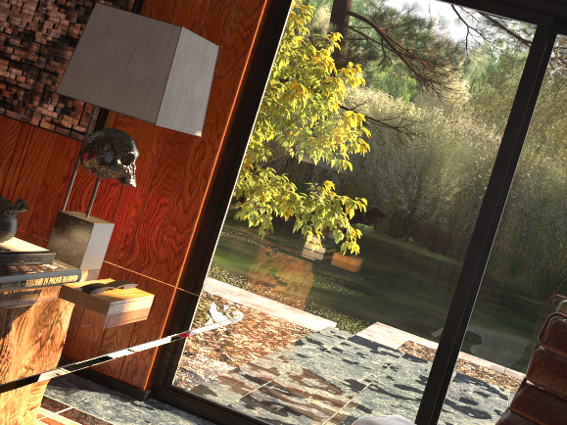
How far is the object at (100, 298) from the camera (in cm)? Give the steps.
Opposite edges: (61, 288), (151, 304)
Physical span ~ 22.9 cm
Span in the image = sqrt((151 - 61)**2 + (304 - 288)**2) = 91 px
Focal length ~ 870 px
Distance = focal length * physical span / span in the image = 870 * 22.9 / 91 = 218.9 cm
